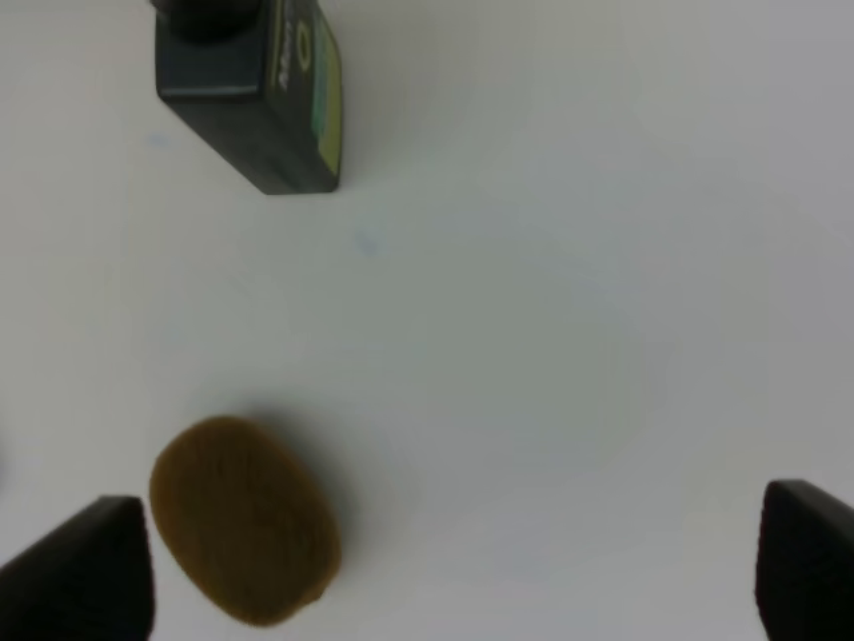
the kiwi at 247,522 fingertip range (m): 0.194
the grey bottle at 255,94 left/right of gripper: left
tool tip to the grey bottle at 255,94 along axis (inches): 5.7
